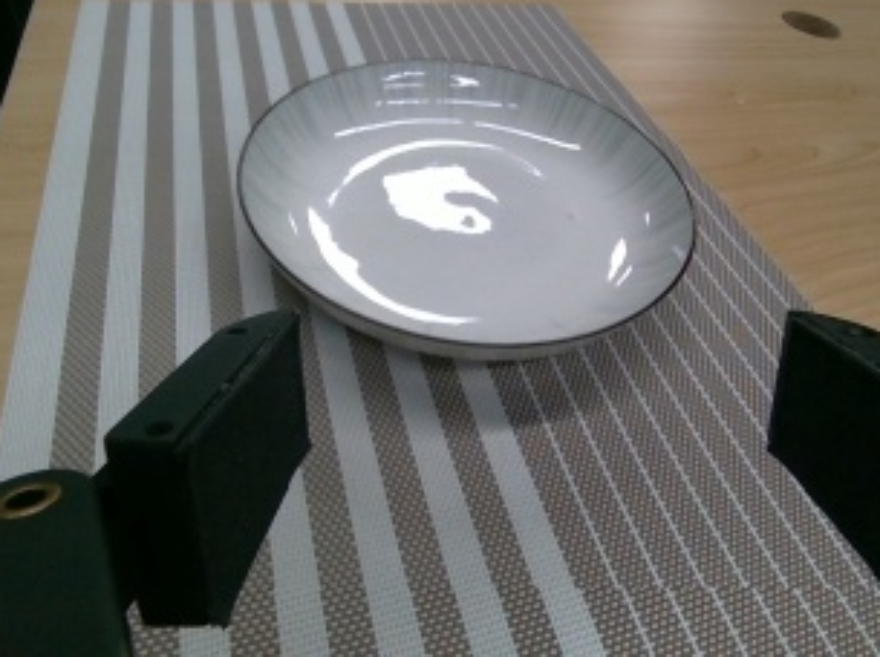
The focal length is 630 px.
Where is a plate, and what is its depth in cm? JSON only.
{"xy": [468, 208], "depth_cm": 27.6}
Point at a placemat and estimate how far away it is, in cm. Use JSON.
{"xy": [546, 505], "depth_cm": 19.2}
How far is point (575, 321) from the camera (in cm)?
23.4
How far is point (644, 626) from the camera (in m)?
0.173
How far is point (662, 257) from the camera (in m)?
0.246
